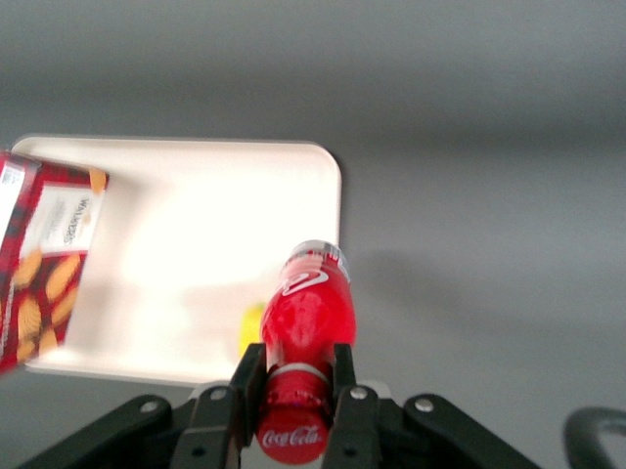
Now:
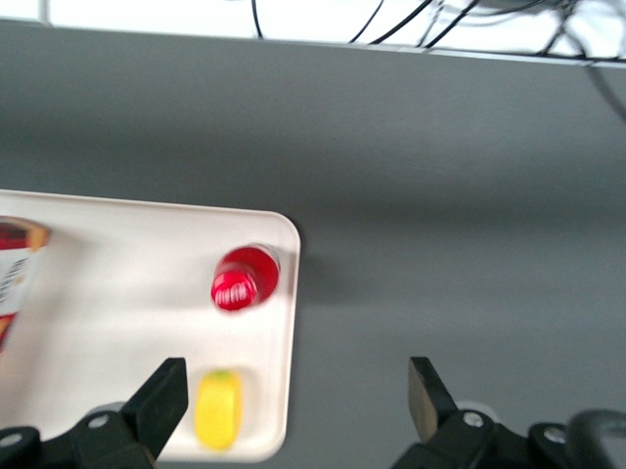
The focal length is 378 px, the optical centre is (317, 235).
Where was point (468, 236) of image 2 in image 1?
[534, 164]
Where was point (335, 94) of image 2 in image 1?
[377, 13]
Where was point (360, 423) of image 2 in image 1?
[409, 365]
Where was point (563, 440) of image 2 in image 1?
on the gripper
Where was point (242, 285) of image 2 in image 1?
moved
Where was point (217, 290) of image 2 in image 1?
moved
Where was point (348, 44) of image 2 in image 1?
out of view
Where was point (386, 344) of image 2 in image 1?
[438, 283]
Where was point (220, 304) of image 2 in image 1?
moved
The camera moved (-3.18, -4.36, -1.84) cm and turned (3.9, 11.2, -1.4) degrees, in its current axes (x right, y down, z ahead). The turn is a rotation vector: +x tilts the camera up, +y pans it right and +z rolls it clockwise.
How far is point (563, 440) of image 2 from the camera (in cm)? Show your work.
Match in image 1: it moves with the camera, so can't triangulate
Depth ~ 8.5 cm
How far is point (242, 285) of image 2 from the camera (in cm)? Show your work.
Match in image 1: it moved, so can't triangulate
Depth ~ 32.8 cm
